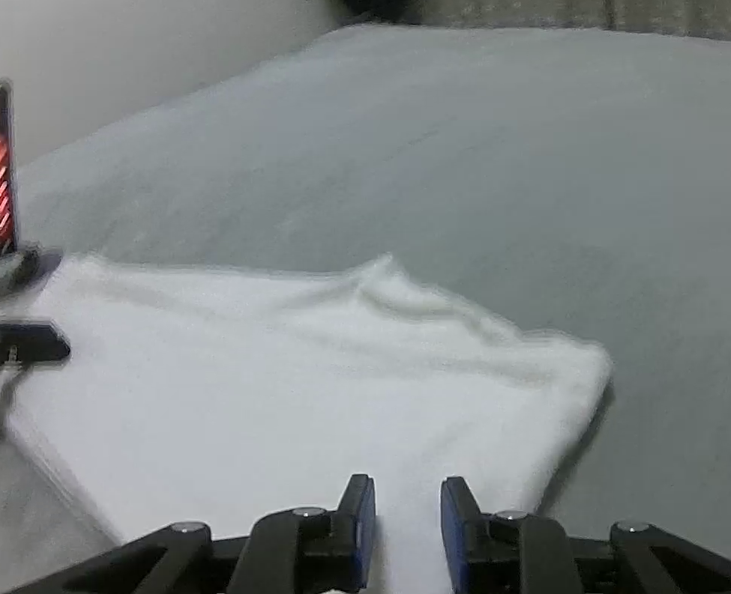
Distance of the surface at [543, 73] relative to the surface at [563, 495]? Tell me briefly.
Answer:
Somewhere around 792 millimeters.
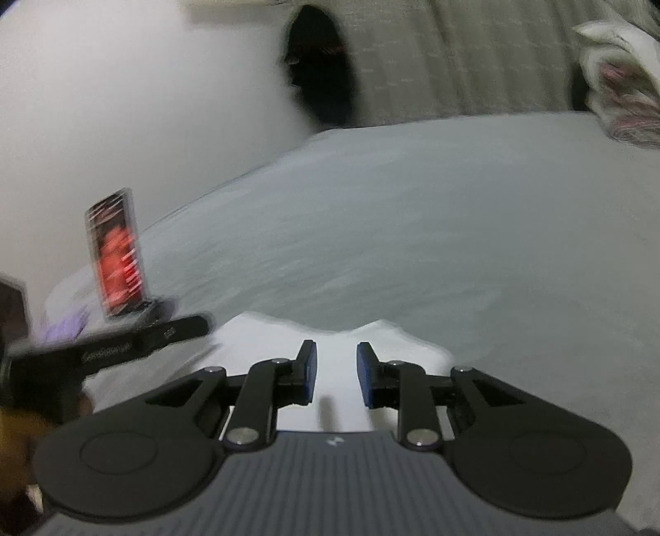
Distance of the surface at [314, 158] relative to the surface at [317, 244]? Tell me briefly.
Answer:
Somewhere around 772 millimeters.
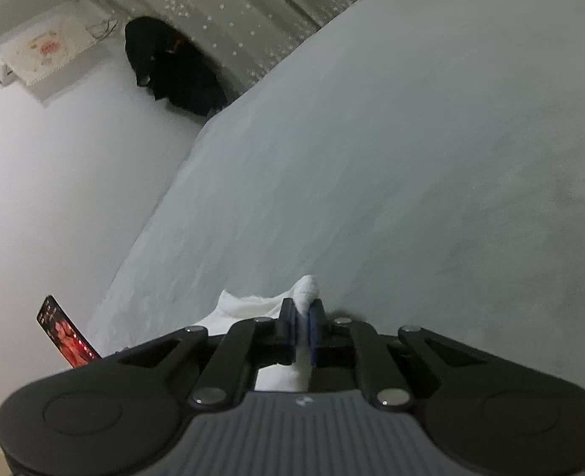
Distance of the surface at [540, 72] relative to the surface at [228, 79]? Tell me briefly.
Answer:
Somewhere around 2567 millimeters.
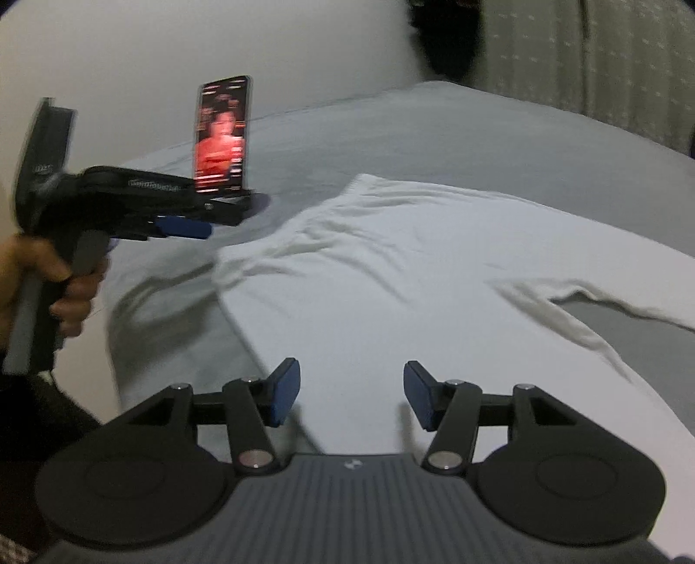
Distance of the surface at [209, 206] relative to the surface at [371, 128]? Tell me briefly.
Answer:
Somewhere around 583 millimeters.
